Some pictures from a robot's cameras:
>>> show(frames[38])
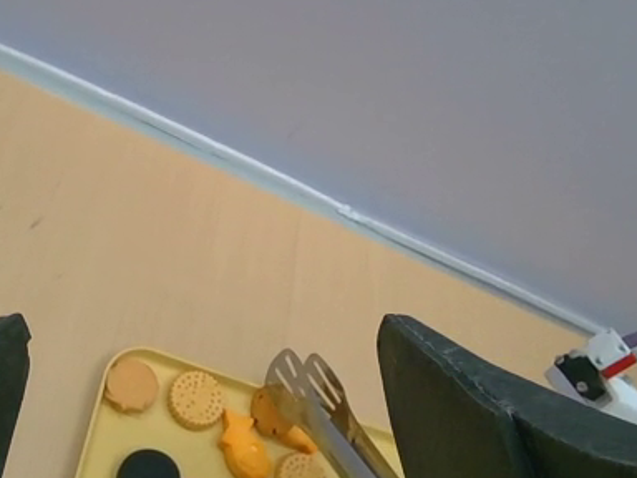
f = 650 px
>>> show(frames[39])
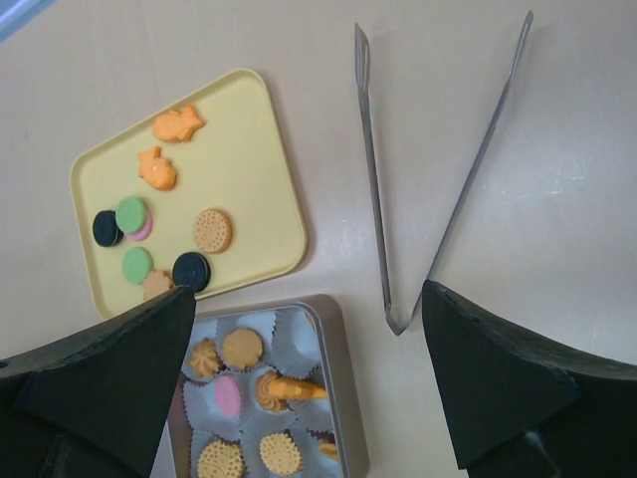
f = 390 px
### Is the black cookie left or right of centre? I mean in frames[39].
left

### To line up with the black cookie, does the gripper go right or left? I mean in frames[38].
left

